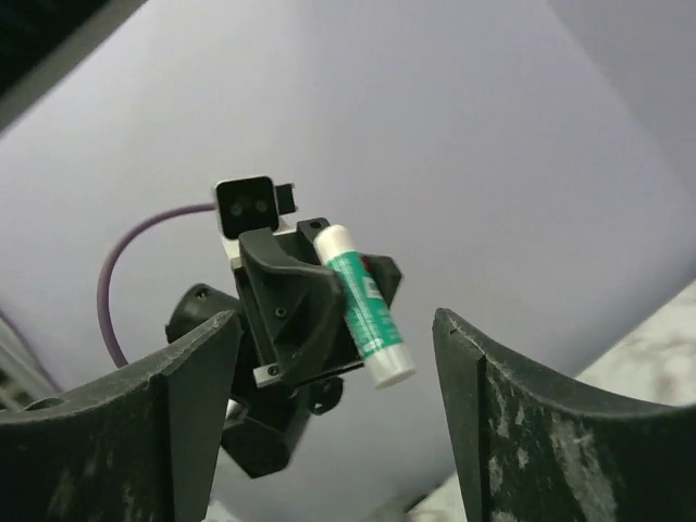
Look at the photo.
| camera depth of the surface at x=166, y=30 | 25.9 inches |
| the surface at x=418, y=402 depth | 30.5 inches |
| distance between the surface at x=166, y=30 and the surface at x=298, y=269 | 24.9 inches |
| the surface at x=222, y=484 compared to the surface at x=298, y=269, nearer | the surface at x=298, y=269 |
| the surface at x=522, y=111 range from camera | 28.0 inches |
| the surface at x=566, y=119 z distance from camera | 28.3 inches |
| the surface at x=522, y=111 distance from the surface at x=566, y=119 | 3.1 inches |
